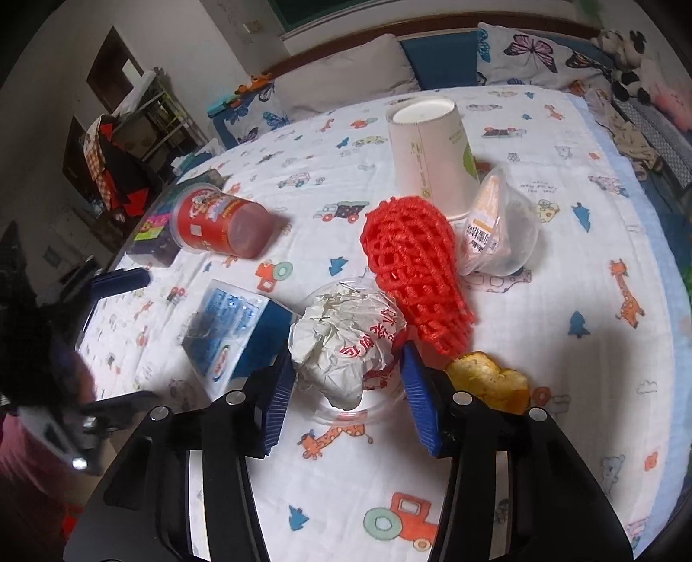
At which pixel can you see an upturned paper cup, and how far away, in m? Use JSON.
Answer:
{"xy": [428, 151], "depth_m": 0.158}

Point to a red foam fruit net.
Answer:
(415, 268)

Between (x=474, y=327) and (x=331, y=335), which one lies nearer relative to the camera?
(x=331, y=335)

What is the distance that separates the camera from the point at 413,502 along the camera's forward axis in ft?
0.331

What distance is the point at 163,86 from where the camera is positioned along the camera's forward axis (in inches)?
46.16

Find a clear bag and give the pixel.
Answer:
(498, 229)

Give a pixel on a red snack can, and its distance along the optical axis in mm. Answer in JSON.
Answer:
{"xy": [221, 223], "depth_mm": 231}

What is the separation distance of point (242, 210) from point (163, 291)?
0.217 metres

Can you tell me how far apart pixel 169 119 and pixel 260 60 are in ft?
2.865

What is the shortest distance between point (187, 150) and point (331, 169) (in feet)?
6.807

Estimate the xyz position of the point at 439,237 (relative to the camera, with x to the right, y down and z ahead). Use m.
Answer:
(0.049, -0.022, 0.137)

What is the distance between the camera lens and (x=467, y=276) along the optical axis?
6.53 inches

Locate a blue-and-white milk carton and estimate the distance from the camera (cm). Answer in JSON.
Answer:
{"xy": [234, 333], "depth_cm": 13.2}

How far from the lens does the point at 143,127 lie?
1.362 m

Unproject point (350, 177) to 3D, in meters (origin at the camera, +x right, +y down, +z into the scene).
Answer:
(0.004, -0.115, 0.285)

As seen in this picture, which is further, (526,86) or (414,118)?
(526,86)

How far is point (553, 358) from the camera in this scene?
4.46 inches

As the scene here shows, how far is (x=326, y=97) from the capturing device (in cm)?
92.4

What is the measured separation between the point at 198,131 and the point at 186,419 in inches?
85.86

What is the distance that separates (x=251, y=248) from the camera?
25.7 cm

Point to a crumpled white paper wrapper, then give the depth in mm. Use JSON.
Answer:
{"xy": [346, 342], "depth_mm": 102}

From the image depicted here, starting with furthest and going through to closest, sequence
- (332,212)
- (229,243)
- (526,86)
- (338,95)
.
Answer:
(338,95)
(526,86)
(332,212)
(229,243)

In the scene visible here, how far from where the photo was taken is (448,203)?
0.188 meters
